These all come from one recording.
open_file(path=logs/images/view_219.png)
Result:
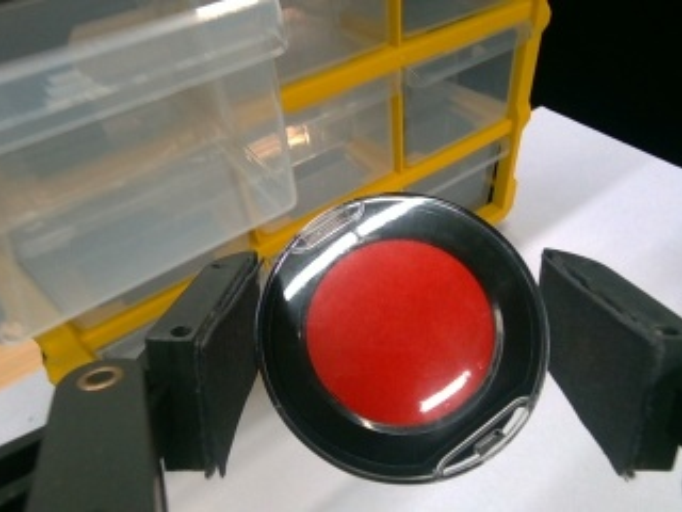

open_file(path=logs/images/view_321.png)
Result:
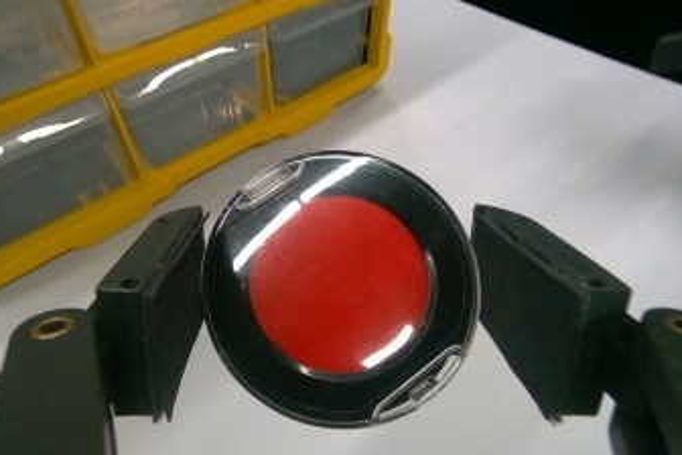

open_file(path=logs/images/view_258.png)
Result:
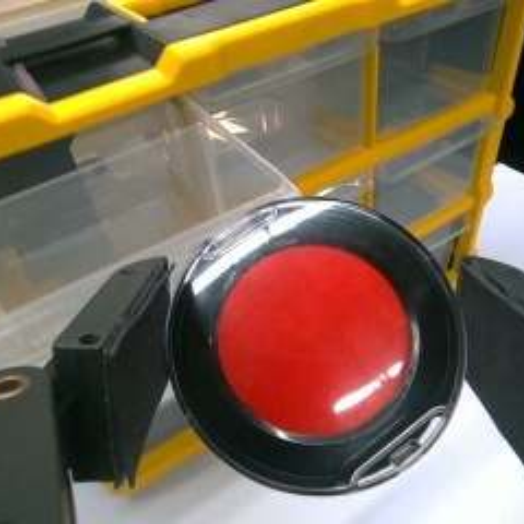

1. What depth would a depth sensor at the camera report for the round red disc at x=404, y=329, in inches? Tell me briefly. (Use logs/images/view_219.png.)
It's about 3.1 in away.
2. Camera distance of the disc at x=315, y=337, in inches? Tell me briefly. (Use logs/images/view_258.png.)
Around 3.1 in.
